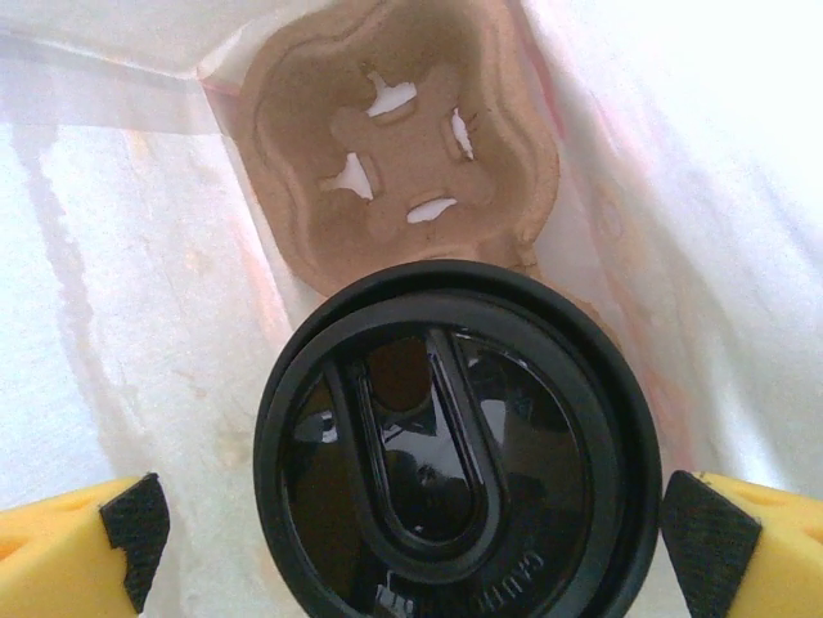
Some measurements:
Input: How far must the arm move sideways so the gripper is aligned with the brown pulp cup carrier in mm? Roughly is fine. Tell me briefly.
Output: 37 mm to the left.
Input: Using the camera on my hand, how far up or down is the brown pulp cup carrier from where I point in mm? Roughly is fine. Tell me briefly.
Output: Estimate: 63 mm up.
